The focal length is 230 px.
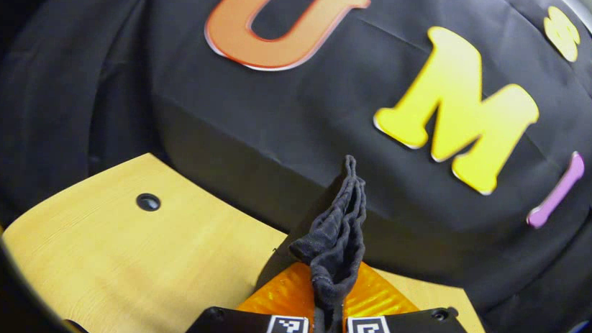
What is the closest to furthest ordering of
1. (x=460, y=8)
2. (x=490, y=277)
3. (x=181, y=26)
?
(x=460, y=8)
(x=181, y=26)
(x=490, y=277)

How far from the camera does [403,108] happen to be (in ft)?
1.299

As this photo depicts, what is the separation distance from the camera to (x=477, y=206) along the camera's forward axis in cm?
42.1

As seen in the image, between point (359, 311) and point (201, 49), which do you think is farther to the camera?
point (201, 49)

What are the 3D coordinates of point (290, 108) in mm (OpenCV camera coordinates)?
(-12, -126, 433)

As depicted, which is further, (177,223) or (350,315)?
(177,223)

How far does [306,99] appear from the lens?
423 millimetres

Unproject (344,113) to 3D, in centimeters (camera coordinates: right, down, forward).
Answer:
(9.0, -11.6, 42.0)

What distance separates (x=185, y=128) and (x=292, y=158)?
0.858ft

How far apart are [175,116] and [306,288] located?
51.2cm

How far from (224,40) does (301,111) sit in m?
0.251

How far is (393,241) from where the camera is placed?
49.1cm

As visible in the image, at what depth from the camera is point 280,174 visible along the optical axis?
0.475m

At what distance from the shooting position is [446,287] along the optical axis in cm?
55.1

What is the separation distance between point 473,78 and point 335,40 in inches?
11.98

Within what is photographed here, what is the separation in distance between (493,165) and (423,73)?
30.0 centimetres

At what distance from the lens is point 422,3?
1.043 ft

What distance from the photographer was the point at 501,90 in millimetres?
329

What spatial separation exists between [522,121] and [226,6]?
766 mm

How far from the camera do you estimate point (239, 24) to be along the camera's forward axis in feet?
1.298

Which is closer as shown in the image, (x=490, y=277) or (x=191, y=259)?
(x=191, y=259)

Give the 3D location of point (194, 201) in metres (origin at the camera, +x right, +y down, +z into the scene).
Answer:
(-0.244, 0.092, 0.506)

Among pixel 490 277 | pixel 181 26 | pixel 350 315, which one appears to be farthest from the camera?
pixel 490 277
